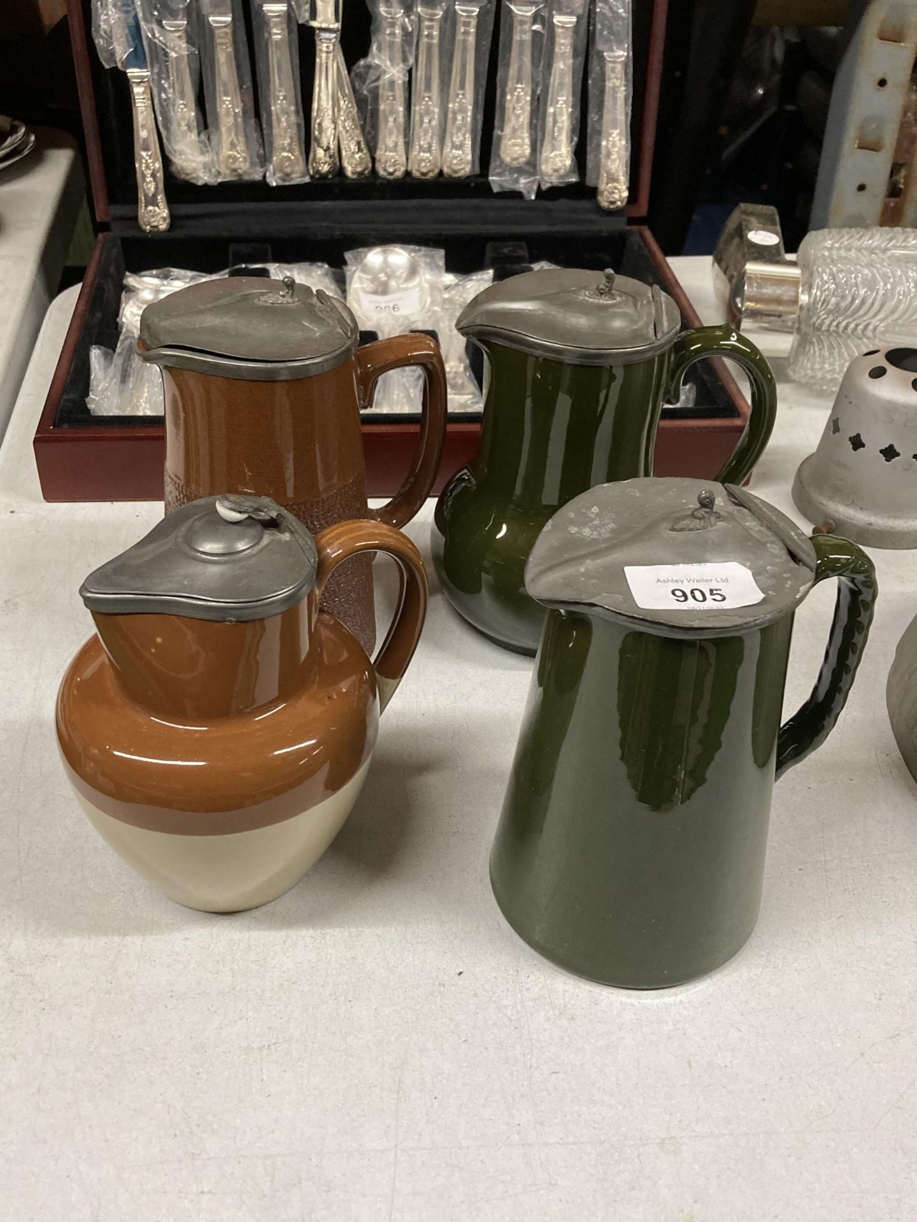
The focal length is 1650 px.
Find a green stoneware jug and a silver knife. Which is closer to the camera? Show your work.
Green stoneware jug: at (663, 725), depth ≈ 54.9 cm
Silver knife: at (350, 126), depth ≈ 105.7 cm
Comparison: 54.9 < 105.7
Answer: green stoneware jug
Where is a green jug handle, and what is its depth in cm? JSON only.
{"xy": [838, 648], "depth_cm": 60.3}
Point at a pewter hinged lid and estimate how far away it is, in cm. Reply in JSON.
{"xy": [670, 541], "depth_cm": 55.4}
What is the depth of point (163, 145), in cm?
104.7
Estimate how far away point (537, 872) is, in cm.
60.5
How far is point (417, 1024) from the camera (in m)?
0.613
